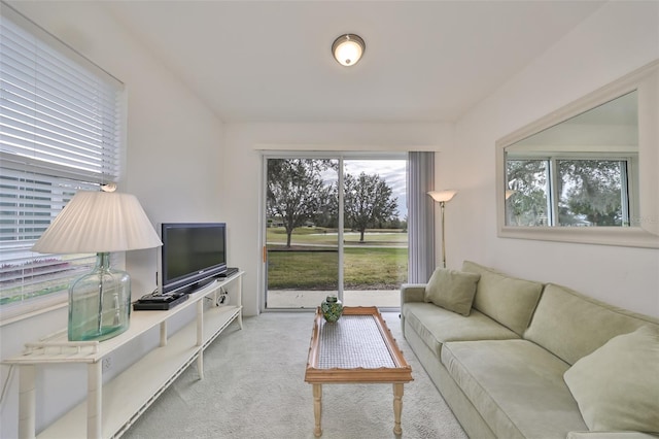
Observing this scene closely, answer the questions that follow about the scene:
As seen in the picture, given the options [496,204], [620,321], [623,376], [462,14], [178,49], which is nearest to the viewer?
[623,376]

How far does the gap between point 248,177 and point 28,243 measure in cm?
242

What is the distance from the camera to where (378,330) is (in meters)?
2.03

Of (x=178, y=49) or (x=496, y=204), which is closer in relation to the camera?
(x=178, y=49)

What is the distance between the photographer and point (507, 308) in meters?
1.98

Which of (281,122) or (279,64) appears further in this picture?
(281,122)

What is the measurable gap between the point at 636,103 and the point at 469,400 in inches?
76.9

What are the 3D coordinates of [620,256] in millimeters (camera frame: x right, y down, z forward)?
(1788, 225, 1550)

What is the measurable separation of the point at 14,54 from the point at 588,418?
3.00 m

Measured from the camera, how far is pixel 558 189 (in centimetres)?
194

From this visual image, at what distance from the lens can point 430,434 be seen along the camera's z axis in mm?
1499

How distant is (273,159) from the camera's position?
11.9 ft

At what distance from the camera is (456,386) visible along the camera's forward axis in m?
1.56

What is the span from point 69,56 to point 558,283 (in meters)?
3.61

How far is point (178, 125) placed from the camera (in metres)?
2.46

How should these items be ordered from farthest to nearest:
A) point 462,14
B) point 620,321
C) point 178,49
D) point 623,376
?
point 178,49 → point 462,14 → point 620,321 → point 623,376

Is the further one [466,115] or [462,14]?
[466,115]

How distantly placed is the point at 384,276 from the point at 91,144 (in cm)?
338

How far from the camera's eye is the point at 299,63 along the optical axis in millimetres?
2230

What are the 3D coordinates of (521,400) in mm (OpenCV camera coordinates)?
(889, 837, 1168)

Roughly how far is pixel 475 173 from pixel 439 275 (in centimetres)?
140

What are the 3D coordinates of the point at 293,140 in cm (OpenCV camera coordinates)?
(-49, -109, 350)

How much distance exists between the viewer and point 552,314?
165cm
